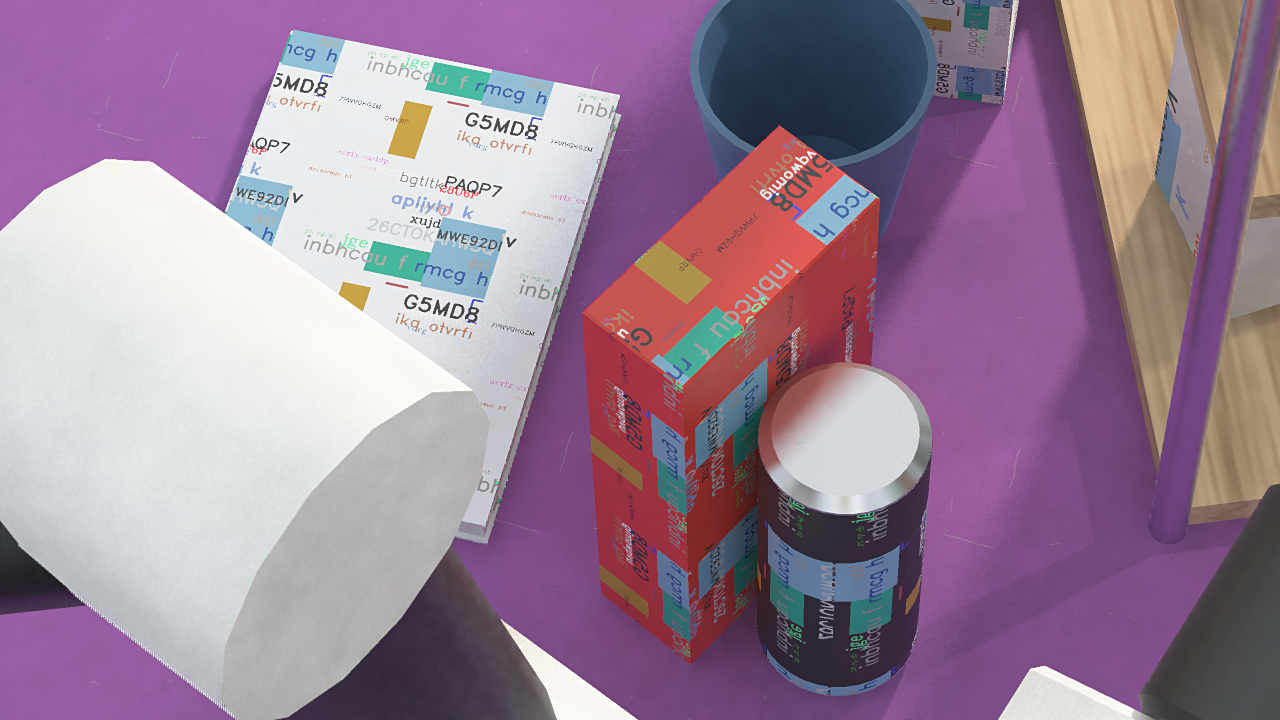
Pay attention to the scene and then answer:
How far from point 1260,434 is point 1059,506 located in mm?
72

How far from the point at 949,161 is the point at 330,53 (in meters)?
0.23

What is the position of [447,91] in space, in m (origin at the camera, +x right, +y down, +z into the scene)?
(-0.069, -0.096, 1.434)

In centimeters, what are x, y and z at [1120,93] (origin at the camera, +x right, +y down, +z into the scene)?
(17.0, -9.5, 142.8)

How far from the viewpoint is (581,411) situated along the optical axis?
138.1 cm

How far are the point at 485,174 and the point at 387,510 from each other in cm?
56.5

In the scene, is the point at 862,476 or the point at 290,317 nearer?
the point at 290,317

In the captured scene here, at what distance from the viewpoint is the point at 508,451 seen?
4.456 feet

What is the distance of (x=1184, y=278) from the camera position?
1.39 metres

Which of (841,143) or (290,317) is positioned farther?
(841,143)

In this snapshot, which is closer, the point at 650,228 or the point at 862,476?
the point at 862,476

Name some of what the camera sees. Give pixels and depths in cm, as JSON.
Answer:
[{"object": "cup", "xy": [817, 84], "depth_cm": 141.1}]

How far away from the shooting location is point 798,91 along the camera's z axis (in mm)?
1414

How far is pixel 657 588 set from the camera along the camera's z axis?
130.3cm

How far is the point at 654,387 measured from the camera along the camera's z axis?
1188 millimetres

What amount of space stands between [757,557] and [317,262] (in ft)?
0.69

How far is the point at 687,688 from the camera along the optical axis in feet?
4.35

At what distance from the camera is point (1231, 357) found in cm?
137.2
